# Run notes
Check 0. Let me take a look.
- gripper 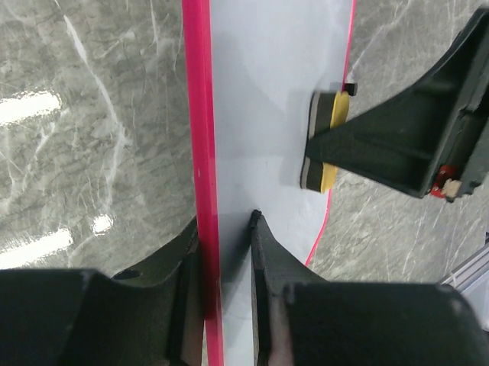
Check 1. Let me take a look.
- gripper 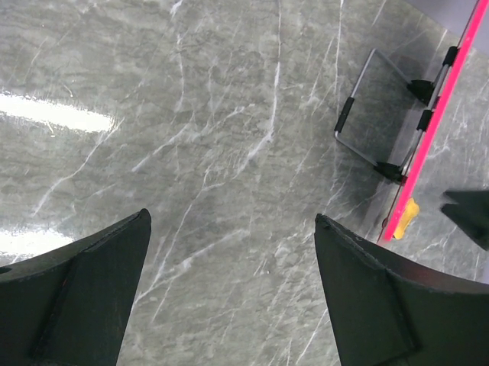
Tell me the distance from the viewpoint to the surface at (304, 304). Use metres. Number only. 0.459
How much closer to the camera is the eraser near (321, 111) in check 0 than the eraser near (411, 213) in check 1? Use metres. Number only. 0.301
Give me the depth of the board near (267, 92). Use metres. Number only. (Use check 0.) 0.142
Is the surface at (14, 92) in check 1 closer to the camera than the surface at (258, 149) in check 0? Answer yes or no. No
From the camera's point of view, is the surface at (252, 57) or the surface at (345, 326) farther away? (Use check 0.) surface at (252, 57)
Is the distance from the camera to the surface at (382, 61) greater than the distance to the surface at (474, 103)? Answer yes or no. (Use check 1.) No
